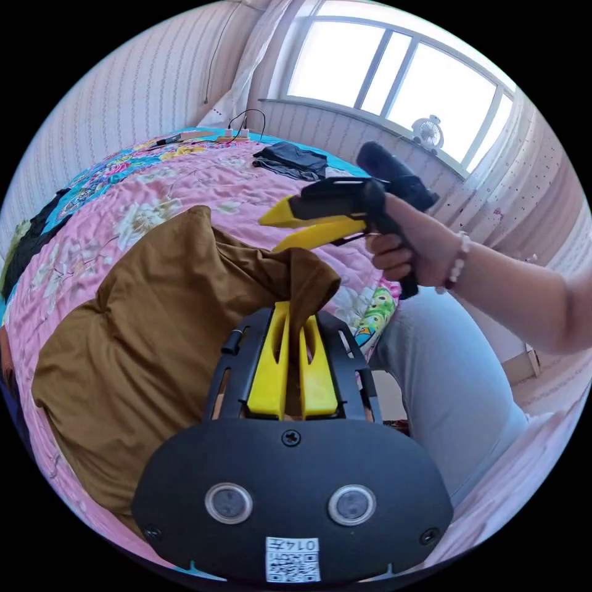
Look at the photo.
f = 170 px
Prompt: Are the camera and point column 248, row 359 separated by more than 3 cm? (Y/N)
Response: Y.

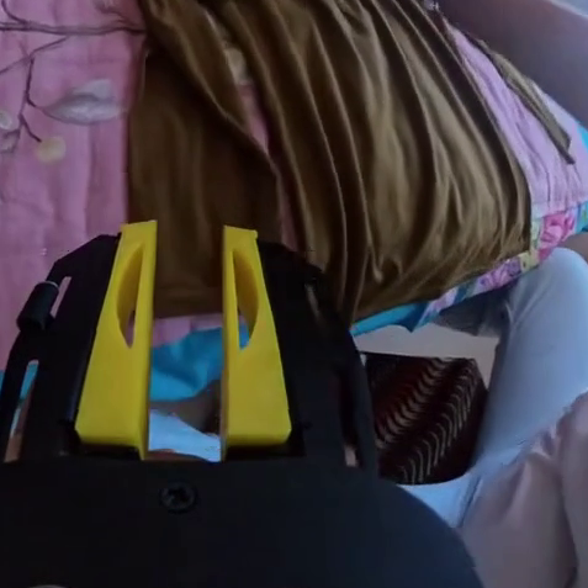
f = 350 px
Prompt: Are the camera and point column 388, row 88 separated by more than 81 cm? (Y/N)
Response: N.

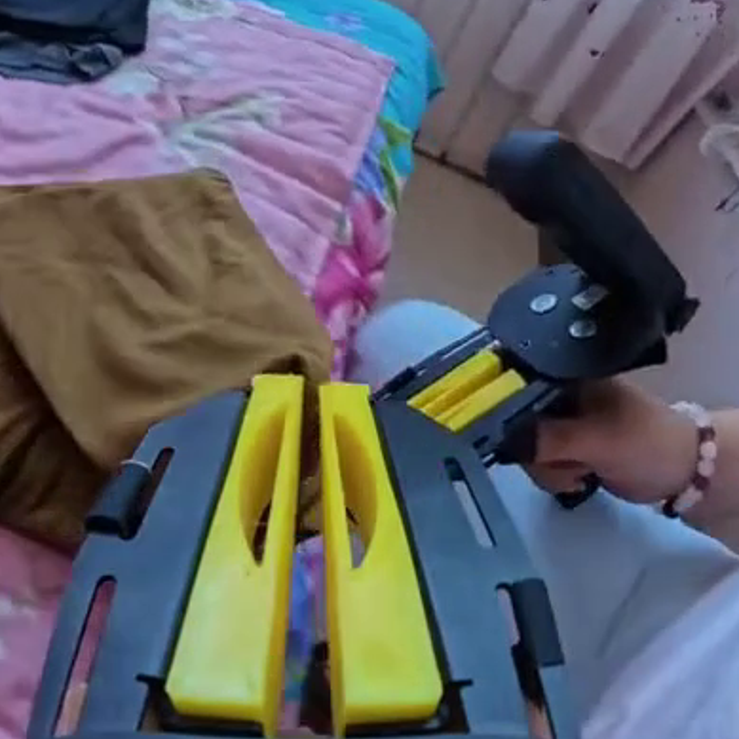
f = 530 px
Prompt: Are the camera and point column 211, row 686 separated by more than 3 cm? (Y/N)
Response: Y.

